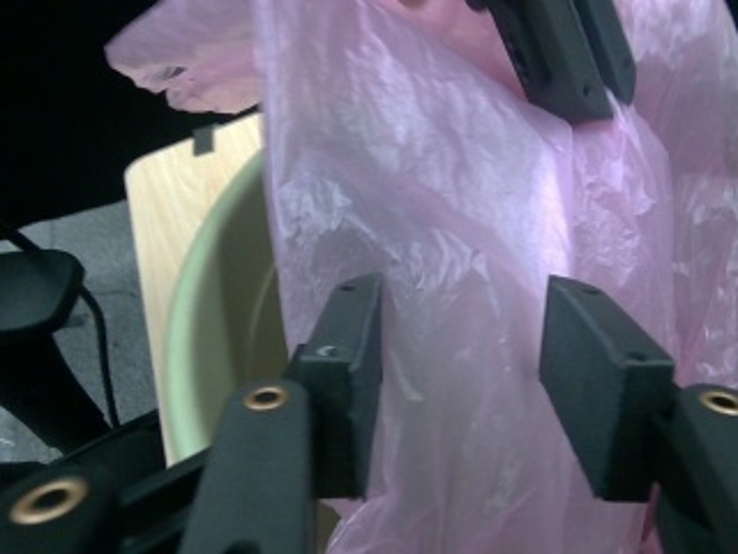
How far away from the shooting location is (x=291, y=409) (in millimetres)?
66

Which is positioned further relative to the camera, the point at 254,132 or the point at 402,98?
the point at 254,132

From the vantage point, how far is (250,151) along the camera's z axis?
528mm

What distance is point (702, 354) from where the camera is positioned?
0.547 feet

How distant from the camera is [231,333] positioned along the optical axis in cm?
15.6

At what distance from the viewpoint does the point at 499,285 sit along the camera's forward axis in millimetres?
121

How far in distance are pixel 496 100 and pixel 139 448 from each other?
44.7 centimetres

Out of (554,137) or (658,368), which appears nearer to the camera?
(658,368)

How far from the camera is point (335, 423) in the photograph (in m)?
0.072

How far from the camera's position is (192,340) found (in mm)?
137

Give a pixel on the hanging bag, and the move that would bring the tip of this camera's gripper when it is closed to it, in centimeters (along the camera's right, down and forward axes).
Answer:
(434, 208), offset (-0.2, -2.4, 1.6)

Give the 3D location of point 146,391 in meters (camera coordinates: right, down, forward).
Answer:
(-0.505, 0.261, 1.194)

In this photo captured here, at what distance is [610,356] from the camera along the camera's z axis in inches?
2.74

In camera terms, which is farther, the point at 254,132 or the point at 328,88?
the point at 254,132

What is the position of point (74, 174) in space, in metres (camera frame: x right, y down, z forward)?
(-0.688, -0.242, 1.243)

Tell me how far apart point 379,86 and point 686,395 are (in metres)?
0.102

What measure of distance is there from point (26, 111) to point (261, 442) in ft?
4.284

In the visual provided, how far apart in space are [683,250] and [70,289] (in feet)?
1.547
